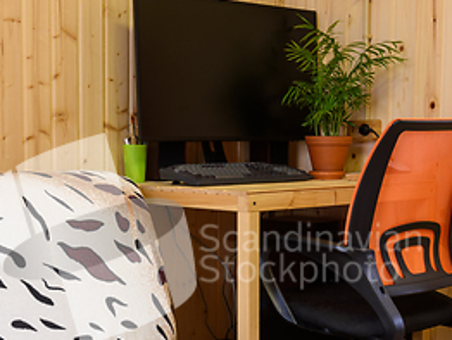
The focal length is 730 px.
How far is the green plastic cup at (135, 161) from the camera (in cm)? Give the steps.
Endpoints: (137, 144), (137, 183)
Actual span: about 12.7 cm
Span in the image = 183 - 144 = 39 px
Distance = focal length * actual span / span in the image = 730 * 12.7 / 39 = 237.7 cm
